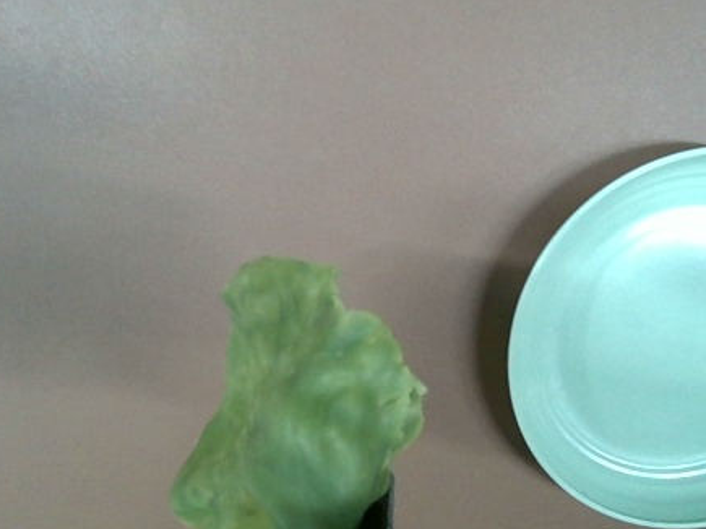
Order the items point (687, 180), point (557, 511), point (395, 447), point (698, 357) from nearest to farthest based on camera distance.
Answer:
1. point (395, 447)
2. point (687, 180)
3. point (698, 357)
4. point (557, 511)

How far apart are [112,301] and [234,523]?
0.697 ft

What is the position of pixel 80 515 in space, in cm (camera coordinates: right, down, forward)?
(-14.9, 13.7, 34.8)

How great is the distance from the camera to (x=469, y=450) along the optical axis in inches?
13.20

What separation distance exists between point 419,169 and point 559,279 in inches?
3.40

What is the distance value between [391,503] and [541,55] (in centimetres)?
22.8

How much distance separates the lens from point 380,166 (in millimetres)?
304

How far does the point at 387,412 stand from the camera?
0.13 metres

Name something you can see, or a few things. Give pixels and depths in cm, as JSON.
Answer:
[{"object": "green lettuce leaf", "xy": [302, 412], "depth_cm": 12.6}, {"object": "mint-green plate", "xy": [705, 335], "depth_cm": 31.1}]

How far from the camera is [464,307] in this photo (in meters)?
0.32

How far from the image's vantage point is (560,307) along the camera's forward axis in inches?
12.05

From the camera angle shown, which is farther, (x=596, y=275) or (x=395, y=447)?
(x=596, y=275)

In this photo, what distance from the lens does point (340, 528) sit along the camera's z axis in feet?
0.41

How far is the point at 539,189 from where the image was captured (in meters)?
0.30

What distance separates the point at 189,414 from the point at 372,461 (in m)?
0.23

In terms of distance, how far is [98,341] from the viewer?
1.072ft

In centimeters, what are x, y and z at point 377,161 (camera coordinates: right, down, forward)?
(1.2, -4.9, 30.4)

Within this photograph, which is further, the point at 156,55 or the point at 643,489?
the point at 643,489
